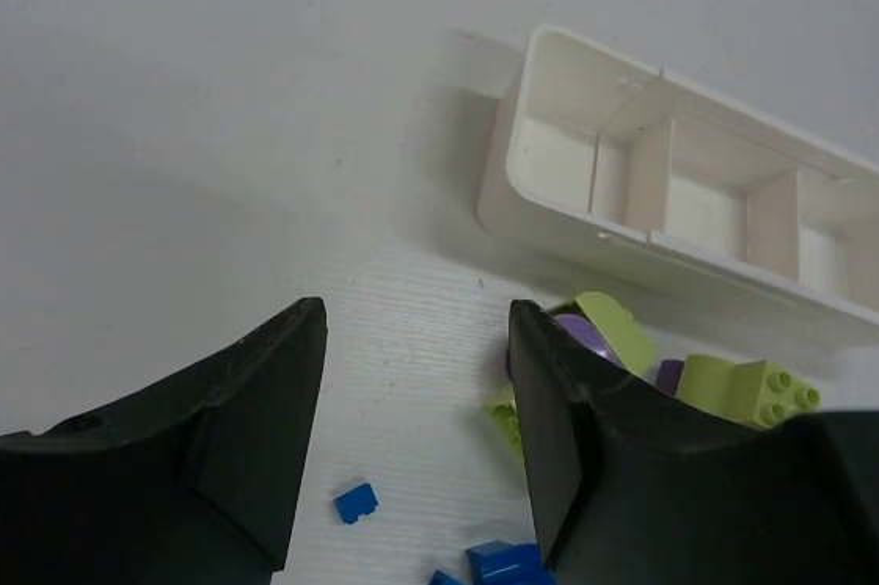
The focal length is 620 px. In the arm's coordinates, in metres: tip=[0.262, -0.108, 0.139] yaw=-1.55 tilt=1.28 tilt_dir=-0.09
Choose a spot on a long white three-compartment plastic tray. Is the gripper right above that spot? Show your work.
Long white three-compartment plastic tray: pixel (495, 184)
Where the gripper would land: (337, 388)
Error right in the image: about 0.060 m
Error up in the image: about 0.088 m
Image right, in the arm's axes = (cos(yaw), sin(yaw)) = (cos(-1.55), sin(-1.55)) = (0.021, -1.000)
Image up, in the arm's axes = (-sin(yaw), cos(yaw)) = (1.000, 0.021)
Move = error right * image right + error up * image up = 0.060 * (0.021, -1.000) + 0.088 * (1.000, 0.021) = (0.089, -0.058) m
New position = tip + move = (0.262, -0.108) + (0.089, -0.058) = (0.351, -0.166) m
Length of the move = sqrt(0.089^2 + (-0.058)^2) = 0.106 m
Lined up (within 0.02 m)? 0.106 >= 0.02, so no
